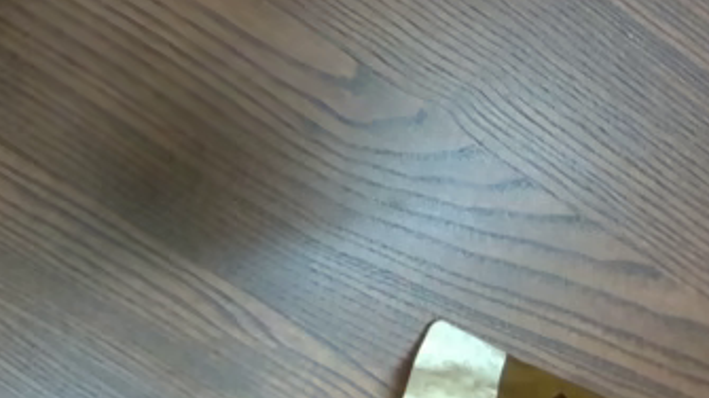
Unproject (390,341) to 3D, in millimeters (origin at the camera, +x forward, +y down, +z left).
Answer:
(349, 73, -18)

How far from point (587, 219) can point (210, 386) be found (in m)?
0.208

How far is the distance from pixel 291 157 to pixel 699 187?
20.6 cm

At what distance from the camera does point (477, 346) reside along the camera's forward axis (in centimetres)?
35.3

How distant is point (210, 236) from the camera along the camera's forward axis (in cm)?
33.3

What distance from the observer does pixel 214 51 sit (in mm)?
323

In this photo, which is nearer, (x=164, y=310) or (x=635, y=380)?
(x=164, y=310)

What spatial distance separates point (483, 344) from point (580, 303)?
0.054 meters

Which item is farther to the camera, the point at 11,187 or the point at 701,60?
the point at 701,60

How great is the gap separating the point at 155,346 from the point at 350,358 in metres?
0.099

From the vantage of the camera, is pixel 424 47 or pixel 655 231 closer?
pixel 424 47

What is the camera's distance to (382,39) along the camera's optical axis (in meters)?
0.332

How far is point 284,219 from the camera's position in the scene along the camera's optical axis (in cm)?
33.6

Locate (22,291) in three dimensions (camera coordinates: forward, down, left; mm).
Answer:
(325, 45, 164)

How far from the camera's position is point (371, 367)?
1.146 feet

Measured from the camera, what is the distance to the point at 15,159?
0.318 metres

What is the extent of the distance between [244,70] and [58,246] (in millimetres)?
124

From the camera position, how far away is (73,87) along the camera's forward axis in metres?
0.317

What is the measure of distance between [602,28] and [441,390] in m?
0.193

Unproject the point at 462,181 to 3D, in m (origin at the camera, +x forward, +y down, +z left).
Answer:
(0.344, -0.008, -0.052)

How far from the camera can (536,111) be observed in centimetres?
34.4
